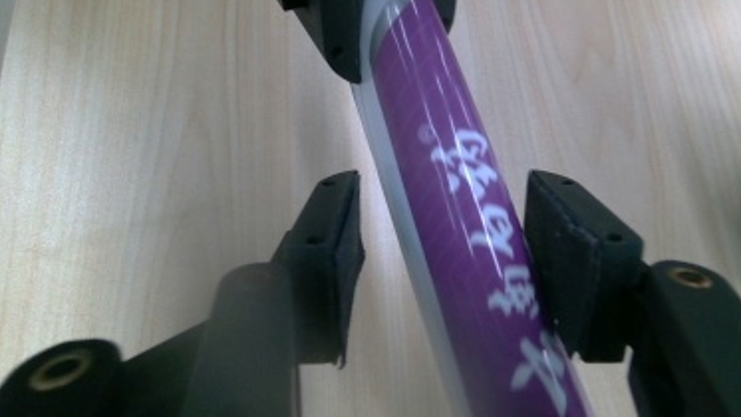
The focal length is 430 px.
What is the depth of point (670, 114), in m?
0.202
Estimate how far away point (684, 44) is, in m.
0.216
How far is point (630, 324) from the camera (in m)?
0.071
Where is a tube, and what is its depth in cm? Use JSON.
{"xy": [505, 366], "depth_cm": 7.8}
